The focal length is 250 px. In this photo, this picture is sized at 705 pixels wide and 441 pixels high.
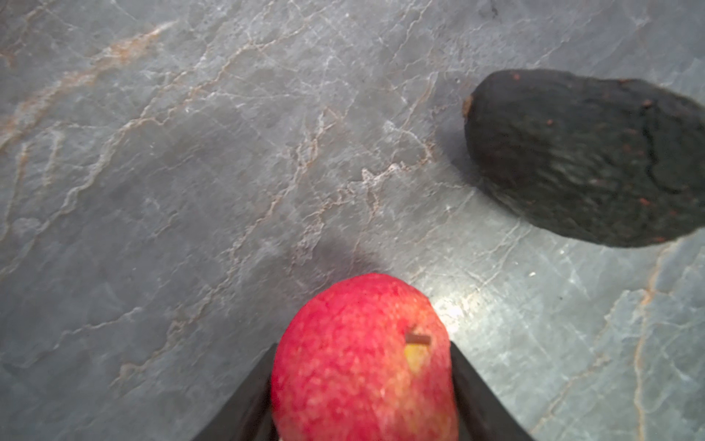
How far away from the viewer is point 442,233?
117 millimetres

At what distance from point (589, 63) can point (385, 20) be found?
11.1 cm

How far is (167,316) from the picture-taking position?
0.104 meters

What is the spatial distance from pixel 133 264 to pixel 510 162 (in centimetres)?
15.4

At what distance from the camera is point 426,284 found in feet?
0.373

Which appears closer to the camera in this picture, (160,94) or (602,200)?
(602,200)

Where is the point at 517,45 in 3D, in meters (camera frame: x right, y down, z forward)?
(0.085, -0.084, 0.130)

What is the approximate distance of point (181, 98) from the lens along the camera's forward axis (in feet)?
0.370

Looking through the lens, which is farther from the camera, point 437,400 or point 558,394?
point 558,394

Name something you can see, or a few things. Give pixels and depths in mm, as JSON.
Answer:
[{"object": "small red apple", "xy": [358, 377], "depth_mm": 60}]

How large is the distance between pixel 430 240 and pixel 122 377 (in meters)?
0.140

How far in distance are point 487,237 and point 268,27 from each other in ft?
0.463

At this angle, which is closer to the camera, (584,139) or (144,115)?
(584,139)

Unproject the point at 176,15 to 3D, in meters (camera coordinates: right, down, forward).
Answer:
(-0.084, -0.089, 0.116)

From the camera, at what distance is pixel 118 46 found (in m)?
0.113

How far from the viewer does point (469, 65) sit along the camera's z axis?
126 mm

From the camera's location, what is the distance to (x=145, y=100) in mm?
111

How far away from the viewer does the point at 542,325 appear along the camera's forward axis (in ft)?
0.383
